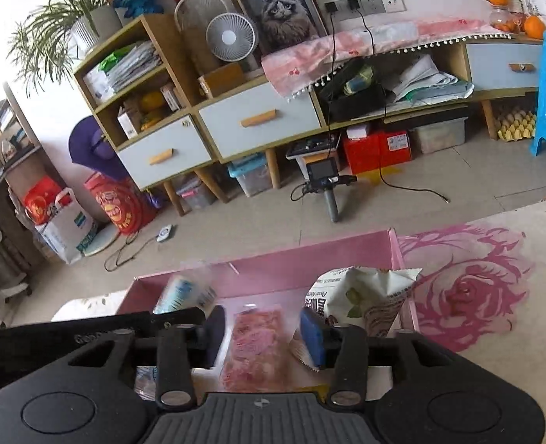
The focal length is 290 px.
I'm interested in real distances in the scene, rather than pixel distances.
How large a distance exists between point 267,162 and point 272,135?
12.6 cm

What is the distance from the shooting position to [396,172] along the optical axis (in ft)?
2.949

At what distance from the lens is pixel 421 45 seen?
0.686 m

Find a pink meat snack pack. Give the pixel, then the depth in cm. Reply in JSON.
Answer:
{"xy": [258, 347], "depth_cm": 16.5}

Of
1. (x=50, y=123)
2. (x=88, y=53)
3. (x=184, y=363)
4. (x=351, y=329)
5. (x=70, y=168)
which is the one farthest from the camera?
(x=70, y=168)

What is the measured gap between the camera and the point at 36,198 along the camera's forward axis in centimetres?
118.5

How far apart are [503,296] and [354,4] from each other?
3.591 feet

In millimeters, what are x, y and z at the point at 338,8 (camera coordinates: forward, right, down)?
(841, 247, -792)

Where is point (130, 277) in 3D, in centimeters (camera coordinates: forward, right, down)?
(101.8, -55.1, 20.7)

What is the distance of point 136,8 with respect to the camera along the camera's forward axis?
80.2 centimetres

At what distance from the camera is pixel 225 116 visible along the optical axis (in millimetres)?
905

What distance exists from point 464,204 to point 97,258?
5.170 feet

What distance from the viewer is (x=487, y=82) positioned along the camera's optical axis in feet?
2.243

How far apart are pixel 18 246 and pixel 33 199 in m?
0.805

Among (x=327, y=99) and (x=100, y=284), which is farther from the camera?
(x=100, y=284)

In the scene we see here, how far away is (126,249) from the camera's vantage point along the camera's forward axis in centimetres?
121.7

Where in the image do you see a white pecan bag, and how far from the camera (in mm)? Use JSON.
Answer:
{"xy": [360, 300], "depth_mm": 150}

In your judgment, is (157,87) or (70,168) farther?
(70,168)

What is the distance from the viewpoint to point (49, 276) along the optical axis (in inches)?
56.00
